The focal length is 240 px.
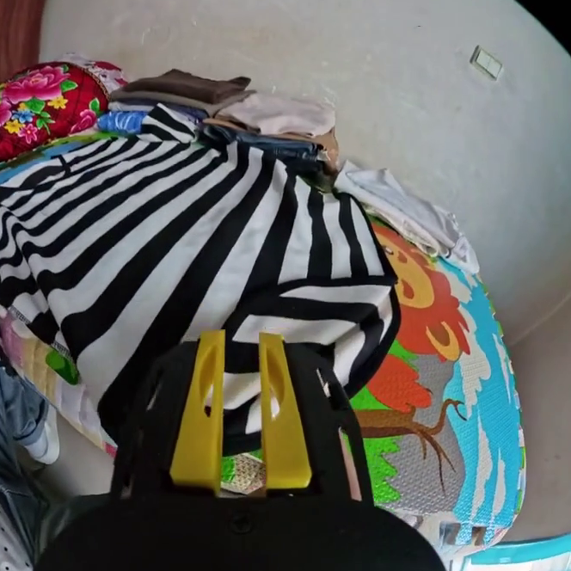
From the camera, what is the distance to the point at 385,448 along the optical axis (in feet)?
0.75

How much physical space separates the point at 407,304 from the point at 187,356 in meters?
0.44

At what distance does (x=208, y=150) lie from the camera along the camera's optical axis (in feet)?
2.25

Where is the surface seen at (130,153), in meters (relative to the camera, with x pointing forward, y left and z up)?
(0.562, 0.414, 0.404)

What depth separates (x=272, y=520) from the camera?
1.42 inches

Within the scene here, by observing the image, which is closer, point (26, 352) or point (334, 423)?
point (334, 423)

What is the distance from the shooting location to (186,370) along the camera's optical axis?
0.268ft

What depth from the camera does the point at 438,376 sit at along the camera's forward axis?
33.8cm

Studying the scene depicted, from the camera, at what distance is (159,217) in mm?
367

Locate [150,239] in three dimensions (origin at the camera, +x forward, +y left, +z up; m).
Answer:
(0.322, 0.193, 0.075)

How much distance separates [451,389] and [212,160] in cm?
75.9

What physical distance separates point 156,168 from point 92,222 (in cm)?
26.9

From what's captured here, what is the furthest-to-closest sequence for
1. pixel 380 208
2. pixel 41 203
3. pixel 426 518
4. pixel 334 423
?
pixel 380 208 → pixel 41 203 → pixel 426 518 → pixel 334 423

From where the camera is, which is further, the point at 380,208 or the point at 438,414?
the point at 380,208

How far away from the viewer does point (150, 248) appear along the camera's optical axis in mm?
307

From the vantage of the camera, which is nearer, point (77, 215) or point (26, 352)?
point (26, 352)

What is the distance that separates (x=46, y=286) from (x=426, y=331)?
0.59 meters

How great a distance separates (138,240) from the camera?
12.37 inches

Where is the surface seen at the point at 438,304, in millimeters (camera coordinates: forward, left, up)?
(492, -340, -27)

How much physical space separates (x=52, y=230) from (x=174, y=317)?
0.29 metres

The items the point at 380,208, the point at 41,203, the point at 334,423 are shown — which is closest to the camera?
the point at 334,423

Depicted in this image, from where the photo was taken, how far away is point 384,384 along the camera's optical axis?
0.29 metres

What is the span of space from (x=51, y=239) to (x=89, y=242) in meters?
0.08
